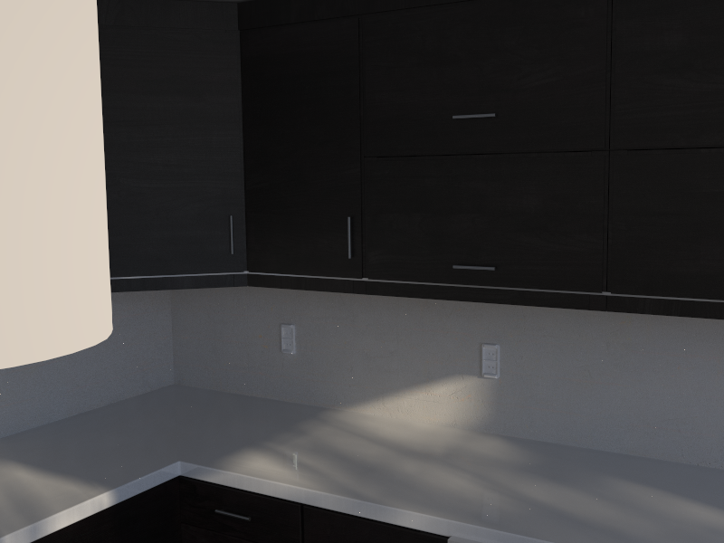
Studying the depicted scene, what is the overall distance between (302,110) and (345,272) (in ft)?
1.68

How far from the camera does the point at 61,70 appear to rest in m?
0.23

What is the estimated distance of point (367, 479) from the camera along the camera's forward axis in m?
2.23

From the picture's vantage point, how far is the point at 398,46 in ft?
7.43

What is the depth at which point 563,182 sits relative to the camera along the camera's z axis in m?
2.06

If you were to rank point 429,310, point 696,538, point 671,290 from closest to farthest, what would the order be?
point 696,538 → point 671,290 → point 429,310

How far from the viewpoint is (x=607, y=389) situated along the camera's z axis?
2391mm

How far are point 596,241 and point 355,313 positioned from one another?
1.04 m

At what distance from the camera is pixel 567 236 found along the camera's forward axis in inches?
81.5

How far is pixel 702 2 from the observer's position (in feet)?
6.05

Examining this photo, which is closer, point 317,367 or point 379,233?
point 379,233

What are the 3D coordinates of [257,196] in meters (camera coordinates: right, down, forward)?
(-0.33, -0.24, 2.58)

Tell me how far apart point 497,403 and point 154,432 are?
114 centimetres

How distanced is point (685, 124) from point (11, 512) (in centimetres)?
192

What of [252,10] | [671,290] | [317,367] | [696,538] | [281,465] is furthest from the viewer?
[317,367]

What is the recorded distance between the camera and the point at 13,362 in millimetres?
221

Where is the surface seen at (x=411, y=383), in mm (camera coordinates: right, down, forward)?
(169, 382, 2743)

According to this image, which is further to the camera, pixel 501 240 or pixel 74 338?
pixel 501 240

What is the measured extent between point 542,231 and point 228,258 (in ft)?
3.44

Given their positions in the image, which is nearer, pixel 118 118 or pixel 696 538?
pixel 696 538

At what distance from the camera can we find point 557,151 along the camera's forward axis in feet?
6.78

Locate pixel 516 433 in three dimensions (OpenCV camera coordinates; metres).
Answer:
(0.49, 0.52, 2.56)

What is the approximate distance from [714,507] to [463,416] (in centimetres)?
87
